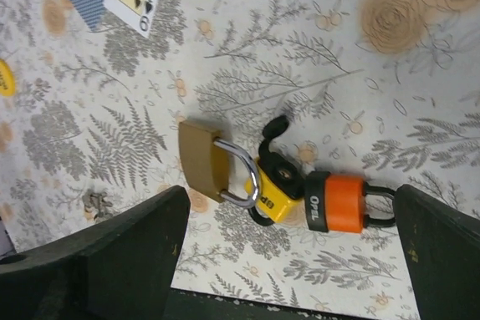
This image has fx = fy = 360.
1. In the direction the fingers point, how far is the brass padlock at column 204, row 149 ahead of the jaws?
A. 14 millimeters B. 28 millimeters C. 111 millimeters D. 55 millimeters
C.
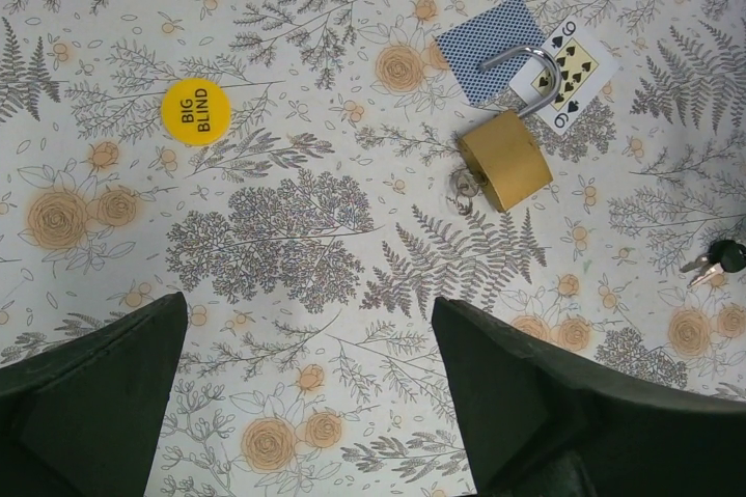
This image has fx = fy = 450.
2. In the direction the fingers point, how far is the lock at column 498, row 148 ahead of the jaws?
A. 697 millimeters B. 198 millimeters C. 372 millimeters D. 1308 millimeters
B.
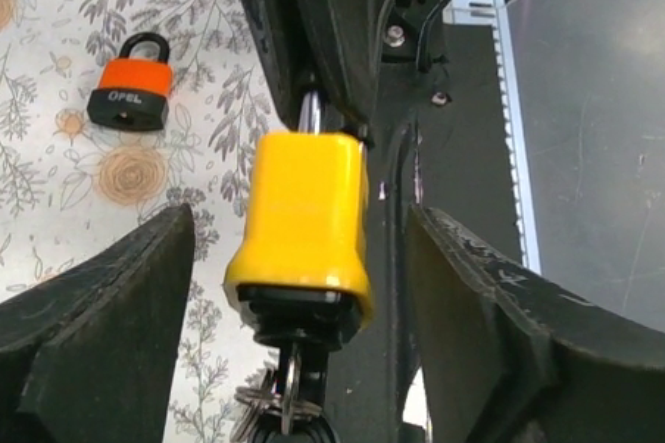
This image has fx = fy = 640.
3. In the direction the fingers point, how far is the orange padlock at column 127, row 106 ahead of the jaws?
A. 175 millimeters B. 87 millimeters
A.
